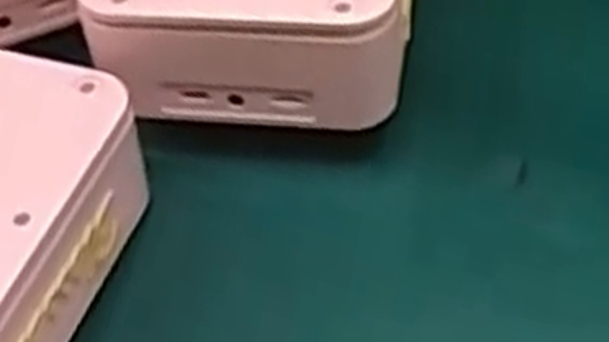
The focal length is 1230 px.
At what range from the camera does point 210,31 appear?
0.370 metres

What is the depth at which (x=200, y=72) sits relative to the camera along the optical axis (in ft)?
1.239

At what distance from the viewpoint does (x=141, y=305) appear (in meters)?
0.376

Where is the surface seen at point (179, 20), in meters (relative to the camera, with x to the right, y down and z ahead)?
(-0.037, -0.045, 0.368)

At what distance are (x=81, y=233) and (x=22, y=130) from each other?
5.7 cm

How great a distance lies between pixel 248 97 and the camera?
38.0cm

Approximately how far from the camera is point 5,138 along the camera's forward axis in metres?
0.387

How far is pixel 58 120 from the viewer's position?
0.396 m

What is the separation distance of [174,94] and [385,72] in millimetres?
67

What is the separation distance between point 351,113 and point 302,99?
1.6 cm

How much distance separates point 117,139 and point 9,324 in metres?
0.065

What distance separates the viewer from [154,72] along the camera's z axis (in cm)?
37.6

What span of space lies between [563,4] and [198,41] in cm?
17.7

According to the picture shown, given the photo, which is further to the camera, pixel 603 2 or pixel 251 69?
pixel 603 2

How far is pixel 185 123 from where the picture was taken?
0.389m

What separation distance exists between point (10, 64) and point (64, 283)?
3.51 inches

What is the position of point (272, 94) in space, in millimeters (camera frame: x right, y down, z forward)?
(-10, -24, 378)

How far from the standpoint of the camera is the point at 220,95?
38.3 cm

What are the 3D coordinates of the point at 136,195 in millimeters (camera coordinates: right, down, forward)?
(-52, 7, 381)
